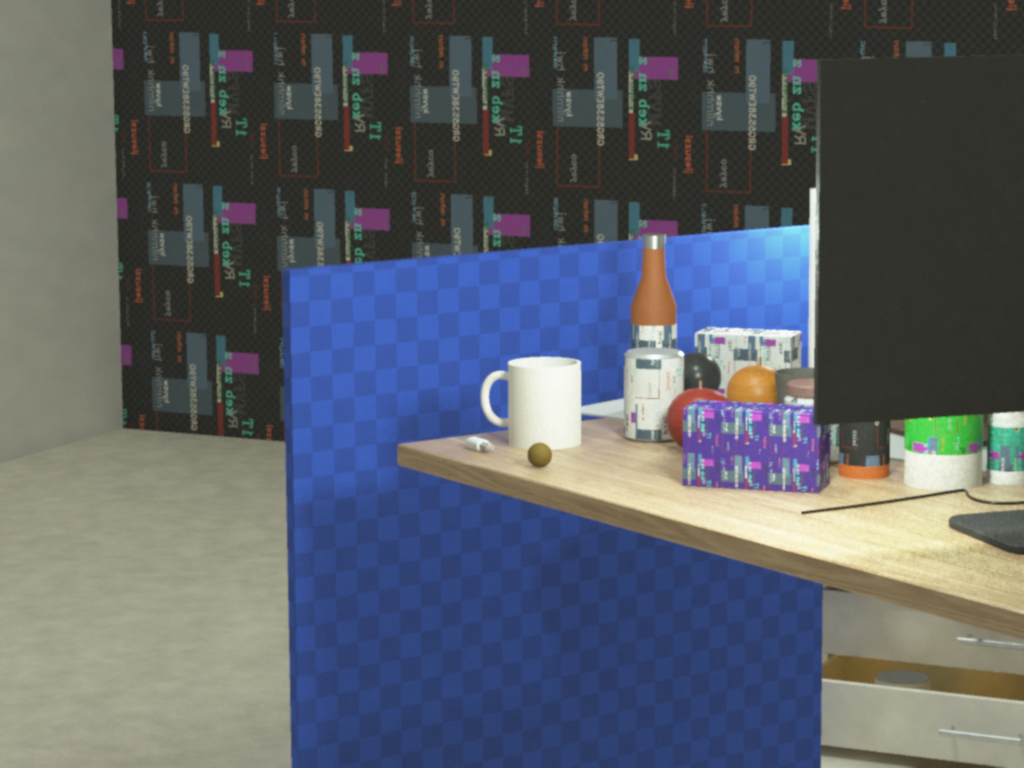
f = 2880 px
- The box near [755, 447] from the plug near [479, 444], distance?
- 40 cm
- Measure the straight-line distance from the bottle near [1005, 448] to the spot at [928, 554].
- 39 cm
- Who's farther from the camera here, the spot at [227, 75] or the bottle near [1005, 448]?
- The spot at [227, 75]
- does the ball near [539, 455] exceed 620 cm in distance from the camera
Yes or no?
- No
